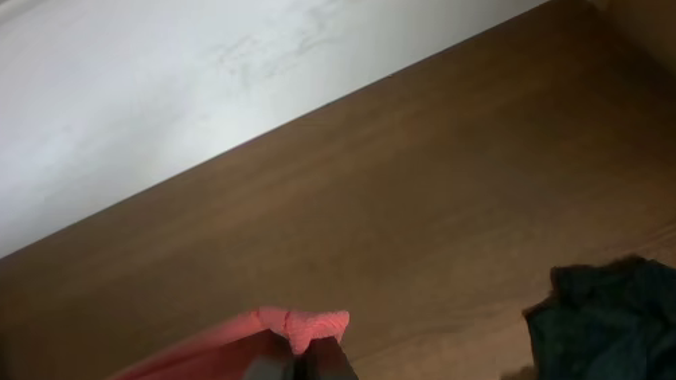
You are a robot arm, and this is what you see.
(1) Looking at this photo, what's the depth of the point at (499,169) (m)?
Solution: 0.637 m
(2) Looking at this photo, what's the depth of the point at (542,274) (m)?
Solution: 0.561 m
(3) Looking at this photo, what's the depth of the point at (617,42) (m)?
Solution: 0.688 m
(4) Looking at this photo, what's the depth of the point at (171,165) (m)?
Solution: 0.749 m
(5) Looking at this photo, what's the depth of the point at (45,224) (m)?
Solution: 0.754 m
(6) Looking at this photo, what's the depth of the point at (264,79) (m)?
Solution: 0.668 m
